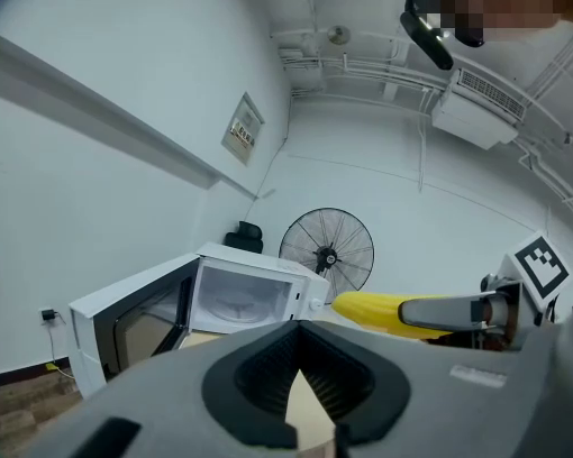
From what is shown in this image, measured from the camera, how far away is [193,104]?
0.887m

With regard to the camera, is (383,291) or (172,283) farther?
(383,291)

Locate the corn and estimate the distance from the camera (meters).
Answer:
[375,313], 0.152 meters

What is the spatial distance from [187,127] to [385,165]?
1914 millimetres

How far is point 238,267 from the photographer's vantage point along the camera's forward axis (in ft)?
1.566

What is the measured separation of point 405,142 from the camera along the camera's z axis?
165.8 cm

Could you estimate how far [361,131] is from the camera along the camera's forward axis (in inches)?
71.48

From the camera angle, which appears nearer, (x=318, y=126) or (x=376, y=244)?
(x=376, y=244)

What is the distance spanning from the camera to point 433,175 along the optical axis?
5.037 ft

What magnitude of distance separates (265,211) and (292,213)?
1.093 feet

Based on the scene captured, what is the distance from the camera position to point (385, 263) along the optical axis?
159.0 cm

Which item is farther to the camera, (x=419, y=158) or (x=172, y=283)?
(x=419, y=158)

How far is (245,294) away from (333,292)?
84.6 cm

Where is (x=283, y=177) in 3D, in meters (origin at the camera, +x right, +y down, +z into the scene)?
(-0.036, -0.619, 2.013)

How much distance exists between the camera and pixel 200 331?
1.482ft

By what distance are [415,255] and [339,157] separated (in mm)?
1378

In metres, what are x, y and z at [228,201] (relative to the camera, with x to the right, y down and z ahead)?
(-0.553, -0.266, 1.581)

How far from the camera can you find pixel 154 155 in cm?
89.1
